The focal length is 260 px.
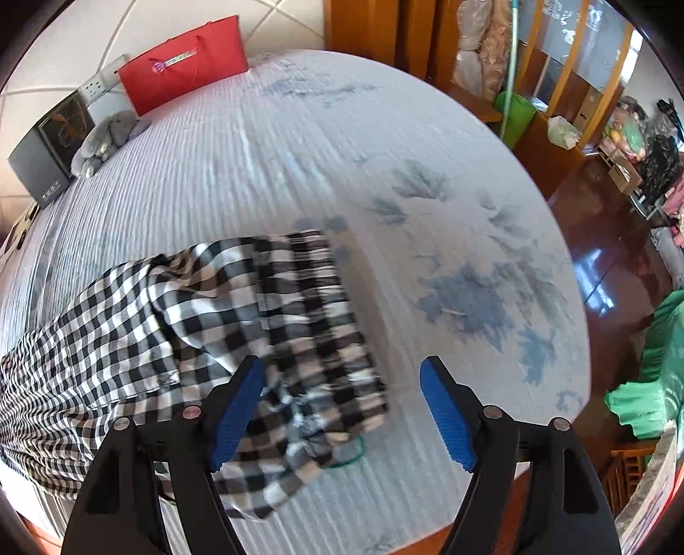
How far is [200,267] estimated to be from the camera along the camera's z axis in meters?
0.141

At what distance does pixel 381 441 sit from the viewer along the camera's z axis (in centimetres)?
14.5

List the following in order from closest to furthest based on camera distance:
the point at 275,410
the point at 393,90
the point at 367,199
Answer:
the point at 275,410 < the point at 367,199 < the point at 393,90

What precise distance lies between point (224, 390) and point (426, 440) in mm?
131

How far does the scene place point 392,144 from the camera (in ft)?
0.827

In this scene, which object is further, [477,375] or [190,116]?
[190,116]

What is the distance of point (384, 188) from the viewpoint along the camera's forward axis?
22.4cm

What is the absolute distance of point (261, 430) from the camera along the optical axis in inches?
4.90

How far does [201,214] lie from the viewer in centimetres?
22.1

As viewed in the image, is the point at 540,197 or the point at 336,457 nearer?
the point at 336,457

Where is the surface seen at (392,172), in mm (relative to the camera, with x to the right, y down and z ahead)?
(51, -113, 233)

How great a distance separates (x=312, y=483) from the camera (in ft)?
0.441

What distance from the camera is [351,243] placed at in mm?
201

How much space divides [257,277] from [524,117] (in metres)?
1.270

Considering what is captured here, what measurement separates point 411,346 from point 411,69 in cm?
95.2

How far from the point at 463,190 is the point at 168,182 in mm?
327

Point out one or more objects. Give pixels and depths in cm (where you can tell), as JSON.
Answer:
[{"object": "green drawstring", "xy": [351, 461], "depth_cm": 14.0}, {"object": "grey plush toy", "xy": [107, 137]}, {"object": "trousers", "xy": [308, 308]}, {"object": "red bag", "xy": [184, 64]}]

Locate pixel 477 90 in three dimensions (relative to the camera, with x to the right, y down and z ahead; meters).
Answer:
(0.570, -0.825, 0.742)
